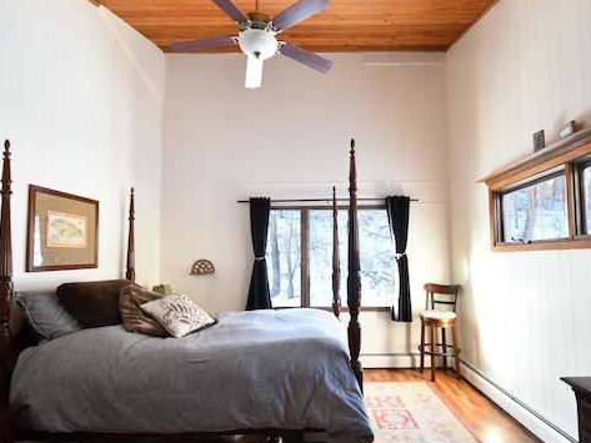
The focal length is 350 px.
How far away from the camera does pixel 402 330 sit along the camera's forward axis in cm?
409

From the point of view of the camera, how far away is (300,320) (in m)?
2.70

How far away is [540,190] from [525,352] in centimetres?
130

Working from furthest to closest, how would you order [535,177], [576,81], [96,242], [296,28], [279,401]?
[296,28] > [96,242] > [535,177] > [576,81] > [279,401]

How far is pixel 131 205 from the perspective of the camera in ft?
12.0

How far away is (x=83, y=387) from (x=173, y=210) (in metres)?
2.71

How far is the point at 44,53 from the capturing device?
9.06ft

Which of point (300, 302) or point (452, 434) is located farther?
point (300, 302)

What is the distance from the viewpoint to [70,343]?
2097 millimetres

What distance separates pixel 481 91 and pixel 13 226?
160 inches

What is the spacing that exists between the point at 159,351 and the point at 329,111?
11.1 ft

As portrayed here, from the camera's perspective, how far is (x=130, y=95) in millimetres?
3859

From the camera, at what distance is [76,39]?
3.13 metres

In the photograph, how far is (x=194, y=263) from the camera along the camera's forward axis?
14.1ft

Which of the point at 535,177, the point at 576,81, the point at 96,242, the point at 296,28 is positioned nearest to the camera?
the point at 576,81

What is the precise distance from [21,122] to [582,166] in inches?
148

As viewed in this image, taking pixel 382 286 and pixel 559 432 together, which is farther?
pixel 382 286

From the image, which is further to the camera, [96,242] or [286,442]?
[96,242]

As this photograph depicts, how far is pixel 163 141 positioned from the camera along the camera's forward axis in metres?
4.47

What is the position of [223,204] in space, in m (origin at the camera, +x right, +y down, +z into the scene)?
(-0.87, -0.20, 4.38)

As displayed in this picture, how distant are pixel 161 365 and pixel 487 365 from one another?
2.94 metres

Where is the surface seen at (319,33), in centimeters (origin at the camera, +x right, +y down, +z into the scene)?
(28, -208, 399)

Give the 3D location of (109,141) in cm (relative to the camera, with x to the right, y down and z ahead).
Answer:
(-175, -75, 347)
